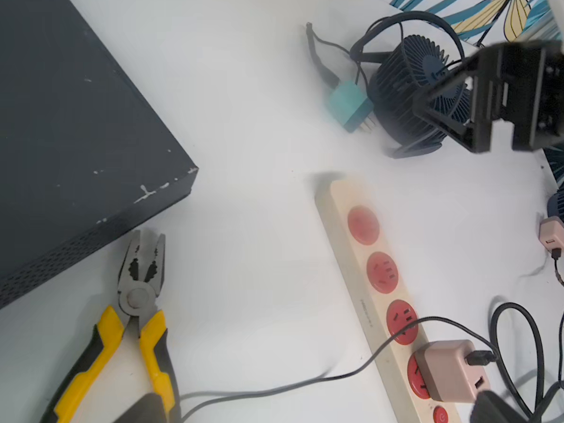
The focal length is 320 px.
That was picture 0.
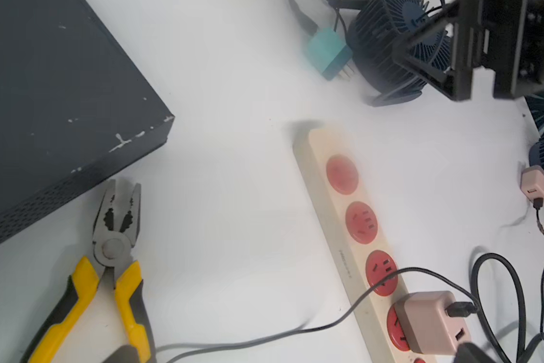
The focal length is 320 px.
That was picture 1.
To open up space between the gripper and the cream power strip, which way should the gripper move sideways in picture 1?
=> left
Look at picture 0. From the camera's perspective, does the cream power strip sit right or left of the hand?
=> right
